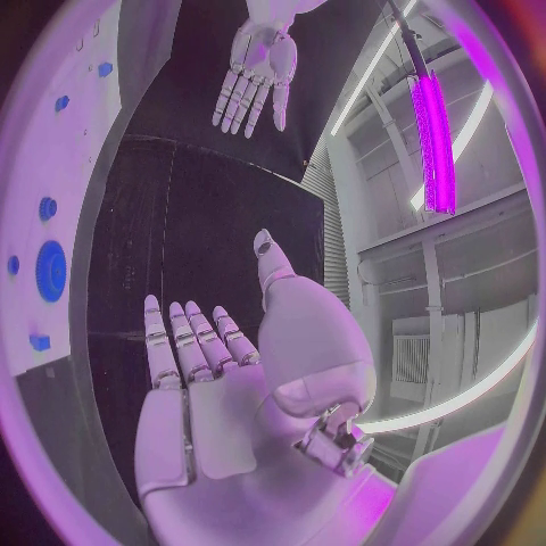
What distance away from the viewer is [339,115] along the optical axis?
66.16 inches

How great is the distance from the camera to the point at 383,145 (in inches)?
69.58

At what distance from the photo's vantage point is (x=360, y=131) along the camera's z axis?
1.972 metres

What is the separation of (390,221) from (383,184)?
572 millimetres

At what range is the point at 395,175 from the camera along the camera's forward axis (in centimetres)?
180.6

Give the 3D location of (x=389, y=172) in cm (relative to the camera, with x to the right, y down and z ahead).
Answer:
(204.6, -136.0, 189.0)

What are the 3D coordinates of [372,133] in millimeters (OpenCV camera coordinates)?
(1774, -1900, 1834)

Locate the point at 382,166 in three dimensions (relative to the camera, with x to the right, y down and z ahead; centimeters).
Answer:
(196.6, -146.3, 195.5)

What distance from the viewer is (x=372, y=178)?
2.182 m

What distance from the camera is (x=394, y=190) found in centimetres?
183.2

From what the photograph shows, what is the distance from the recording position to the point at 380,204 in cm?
203.6

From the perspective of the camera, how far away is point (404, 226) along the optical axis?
1650 millimetres

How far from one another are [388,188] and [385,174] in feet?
0.777

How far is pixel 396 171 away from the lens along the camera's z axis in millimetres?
1787

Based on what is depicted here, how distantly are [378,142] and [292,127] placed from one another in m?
2.084
